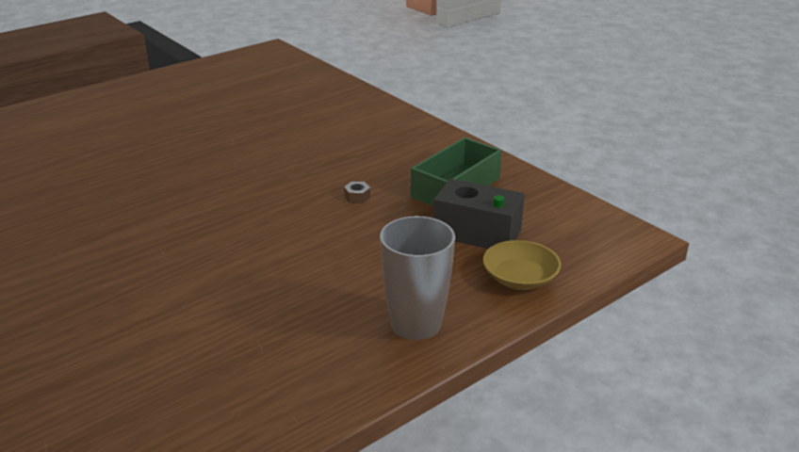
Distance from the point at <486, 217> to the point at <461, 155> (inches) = 8.7
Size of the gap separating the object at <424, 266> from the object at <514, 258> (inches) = 3.1
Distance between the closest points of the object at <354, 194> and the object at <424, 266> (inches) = 9.7
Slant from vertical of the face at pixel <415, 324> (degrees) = 8
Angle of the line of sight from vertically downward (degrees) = 58
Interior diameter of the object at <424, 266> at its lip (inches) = 3.0
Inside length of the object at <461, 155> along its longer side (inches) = 4.7
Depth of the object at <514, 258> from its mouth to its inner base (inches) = 0.7
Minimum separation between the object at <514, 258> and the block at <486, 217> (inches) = 0.3
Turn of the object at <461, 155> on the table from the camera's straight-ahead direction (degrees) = 39
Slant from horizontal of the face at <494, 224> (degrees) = 90
